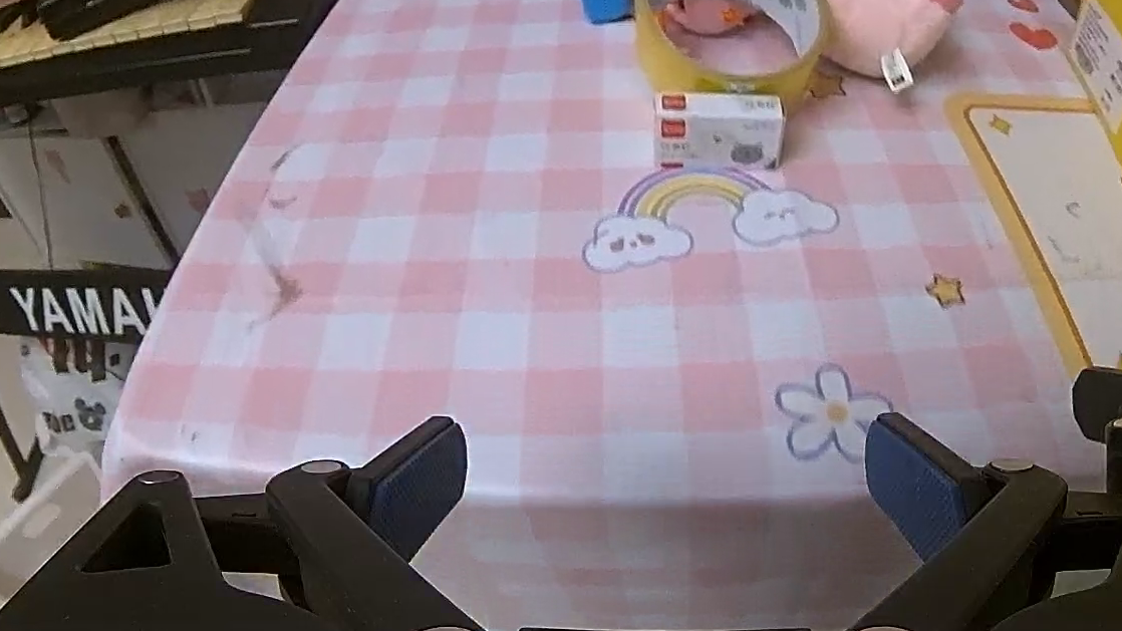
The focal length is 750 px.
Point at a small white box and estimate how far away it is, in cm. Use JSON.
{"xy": [719, 128], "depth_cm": 31.6}
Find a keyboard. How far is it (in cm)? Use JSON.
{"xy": [64, 26], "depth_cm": 39.8}
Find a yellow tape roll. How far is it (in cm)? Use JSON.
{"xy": [732, 26], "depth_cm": 40.2}
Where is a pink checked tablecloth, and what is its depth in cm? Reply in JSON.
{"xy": [486, 257], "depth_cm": 29.3}
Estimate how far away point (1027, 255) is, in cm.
30.3
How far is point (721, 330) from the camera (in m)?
0.27
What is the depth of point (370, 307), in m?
0.27
